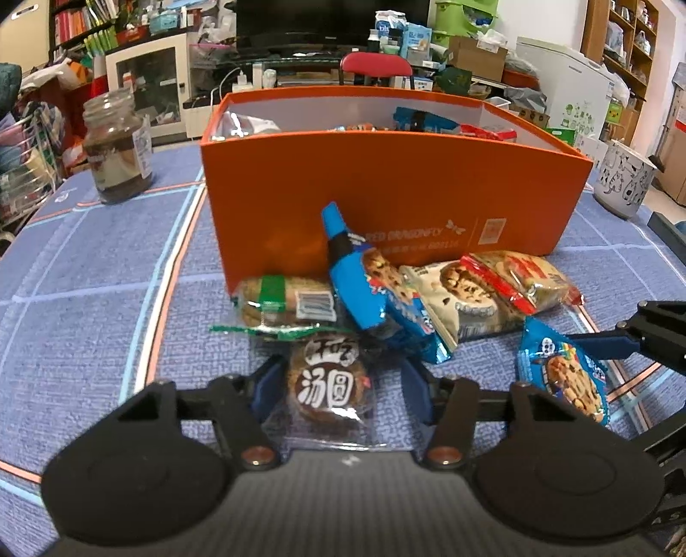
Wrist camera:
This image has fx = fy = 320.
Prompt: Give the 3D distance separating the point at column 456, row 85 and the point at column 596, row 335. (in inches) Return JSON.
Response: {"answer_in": 59.5}

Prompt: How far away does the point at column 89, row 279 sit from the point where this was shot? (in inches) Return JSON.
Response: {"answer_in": 7.9}

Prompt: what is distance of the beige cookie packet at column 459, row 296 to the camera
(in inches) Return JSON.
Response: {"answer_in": 7.2}

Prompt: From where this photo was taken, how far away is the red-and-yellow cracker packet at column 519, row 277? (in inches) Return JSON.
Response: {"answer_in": 6.9}

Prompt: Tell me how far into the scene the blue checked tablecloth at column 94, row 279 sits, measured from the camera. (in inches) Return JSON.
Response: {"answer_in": 8.0}

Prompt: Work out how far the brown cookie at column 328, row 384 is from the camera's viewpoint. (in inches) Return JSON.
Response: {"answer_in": 5.2}

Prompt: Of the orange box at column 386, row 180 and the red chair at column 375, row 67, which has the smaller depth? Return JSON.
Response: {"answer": "orange box"}

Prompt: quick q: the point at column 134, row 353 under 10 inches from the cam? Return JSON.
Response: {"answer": true}

